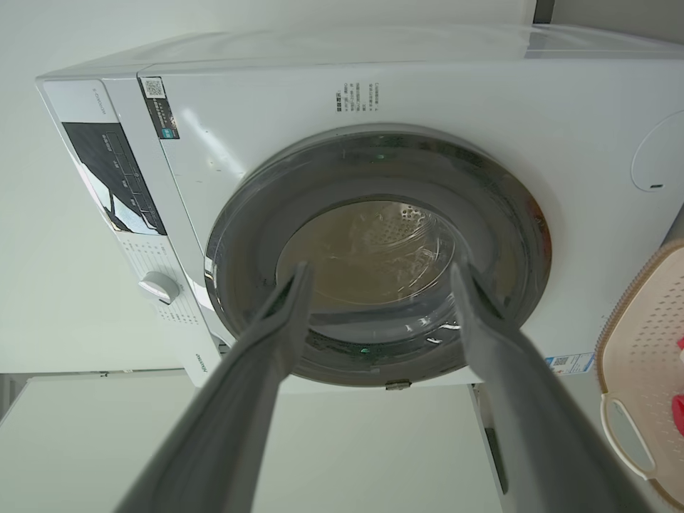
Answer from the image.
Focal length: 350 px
Operator: Distance from camera: which is greater, point 283,85 or point 185,182?
Robot: Point 185,182.
Operator: For point 603,175 and point 526,394, which is farther from the camera?
Robot: Point 603,175.
Operator: Find the real distance, not the image one, between point 557,93 and point 283,85. I need it in m.
Robot: 0.307 m.
